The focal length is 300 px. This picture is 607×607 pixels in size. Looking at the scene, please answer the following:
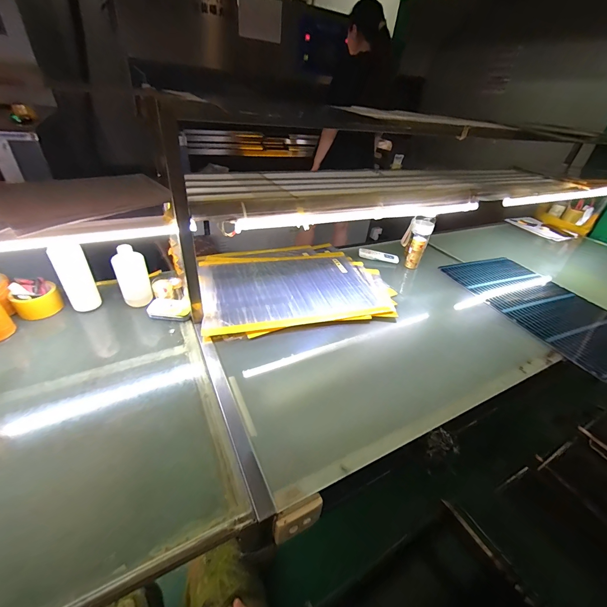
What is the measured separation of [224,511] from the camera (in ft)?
1.501

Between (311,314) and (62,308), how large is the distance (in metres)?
0.632

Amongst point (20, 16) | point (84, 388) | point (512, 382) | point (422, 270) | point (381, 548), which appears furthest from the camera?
point (20, 16)

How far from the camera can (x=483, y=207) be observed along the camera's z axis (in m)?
1.631

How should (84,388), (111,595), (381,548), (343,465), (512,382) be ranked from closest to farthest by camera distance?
(111,595), (343,465), (84,388), (512,382), (381,548)

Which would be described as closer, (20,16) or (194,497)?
(194,497)

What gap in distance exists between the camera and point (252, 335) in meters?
0.767

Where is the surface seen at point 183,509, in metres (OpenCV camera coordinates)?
(-0.185, 0.318, 0.455)

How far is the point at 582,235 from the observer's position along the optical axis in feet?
5.373

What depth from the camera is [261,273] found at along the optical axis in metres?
1.001

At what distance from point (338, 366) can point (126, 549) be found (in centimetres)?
67.3

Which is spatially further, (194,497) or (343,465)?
(343,465)

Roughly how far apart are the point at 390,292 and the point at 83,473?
2.917 ft

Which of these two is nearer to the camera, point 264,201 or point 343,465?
point 343,465

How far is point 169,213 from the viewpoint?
0.629 m

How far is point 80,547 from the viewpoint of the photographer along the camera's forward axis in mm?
410

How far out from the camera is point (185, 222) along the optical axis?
2.120ft

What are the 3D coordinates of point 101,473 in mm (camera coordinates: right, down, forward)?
(-331, 280, 484)

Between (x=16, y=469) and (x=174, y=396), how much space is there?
0.249 meters

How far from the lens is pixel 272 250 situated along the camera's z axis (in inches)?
45.62

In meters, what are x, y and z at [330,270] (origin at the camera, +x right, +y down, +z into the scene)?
(0.099, -0.120, 1.066)

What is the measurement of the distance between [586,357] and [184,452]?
3.448 feet

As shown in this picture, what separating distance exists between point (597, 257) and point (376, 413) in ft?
5.612
